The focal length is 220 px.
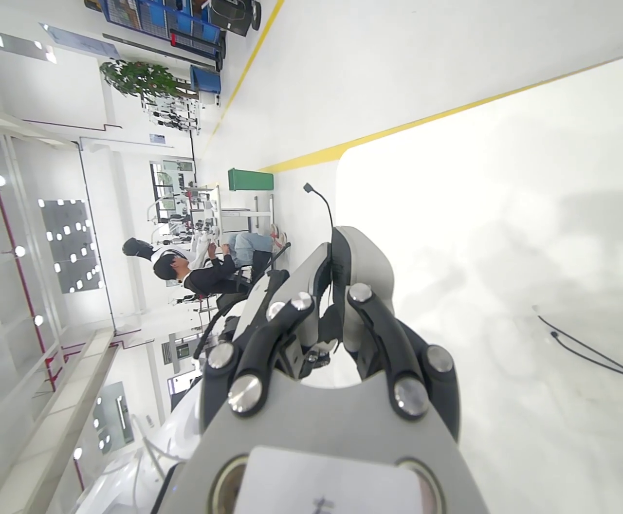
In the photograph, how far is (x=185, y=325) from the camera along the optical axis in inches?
204.45

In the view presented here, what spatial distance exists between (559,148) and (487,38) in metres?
0.929

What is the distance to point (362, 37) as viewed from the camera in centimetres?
126.2

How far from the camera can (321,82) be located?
162.2 centimetres

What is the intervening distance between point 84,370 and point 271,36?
255.24 inches

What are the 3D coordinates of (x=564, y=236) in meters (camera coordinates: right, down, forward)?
(0.212, -0.003, 0.196)

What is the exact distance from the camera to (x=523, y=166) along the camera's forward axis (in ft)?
0.706

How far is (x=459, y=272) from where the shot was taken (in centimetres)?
27.5

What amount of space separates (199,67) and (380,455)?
224.75 inches

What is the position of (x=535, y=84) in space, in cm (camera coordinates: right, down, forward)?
(63.6, -48.1, 67.1)

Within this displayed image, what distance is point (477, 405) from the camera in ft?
0.885

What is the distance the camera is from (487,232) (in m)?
0.246

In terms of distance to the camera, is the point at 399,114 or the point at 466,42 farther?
the point at 399,114

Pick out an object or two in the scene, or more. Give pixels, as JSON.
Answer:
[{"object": "thin black zip tie", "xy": [325, 205]}]

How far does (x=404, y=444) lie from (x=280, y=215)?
2523 mm

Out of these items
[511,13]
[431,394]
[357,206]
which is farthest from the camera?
[511,13]

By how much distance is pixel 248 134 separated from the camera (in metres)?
3.190

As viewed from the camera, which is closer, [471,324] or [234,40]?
[471,324]
